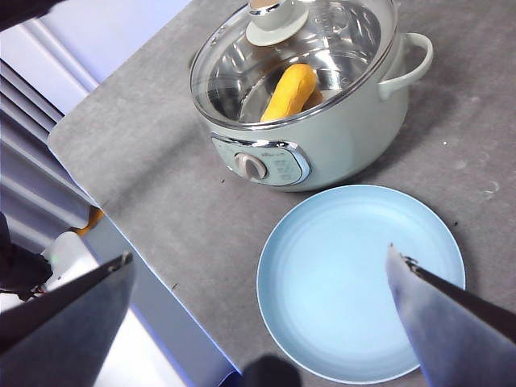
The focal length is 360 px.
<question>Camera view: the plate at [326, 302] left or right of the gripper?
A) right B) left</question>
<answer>A</answer>
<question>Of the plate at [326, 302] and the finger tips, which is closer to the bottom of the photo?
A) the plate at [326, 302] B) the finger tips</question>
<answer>A</answer>
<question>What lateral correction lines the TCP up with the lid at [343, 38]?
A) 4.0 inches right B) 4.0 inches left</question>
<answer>A</answer>
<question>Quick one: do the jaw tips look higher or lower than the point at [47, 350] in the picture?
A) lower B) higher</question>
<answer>B</answer>
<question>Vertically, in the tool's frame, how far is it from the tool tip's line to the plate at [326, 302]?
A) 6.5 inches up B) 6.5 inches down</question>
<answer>B</answer>
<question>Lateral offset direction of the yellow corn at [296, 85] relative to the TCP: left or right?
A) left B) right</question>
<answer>B</answer>
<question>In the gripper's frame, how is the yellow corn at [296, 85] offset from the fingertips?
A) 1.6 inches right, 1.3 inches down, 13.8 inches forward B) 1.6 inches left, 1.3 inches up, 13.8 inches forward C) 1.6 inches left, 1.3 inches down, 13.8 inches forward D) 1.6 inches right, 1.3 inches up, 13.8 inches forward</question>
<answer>D</answer>
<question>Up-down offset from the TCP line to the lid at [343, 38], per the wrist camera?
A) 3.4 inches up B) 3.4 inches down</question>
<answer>A</answer>
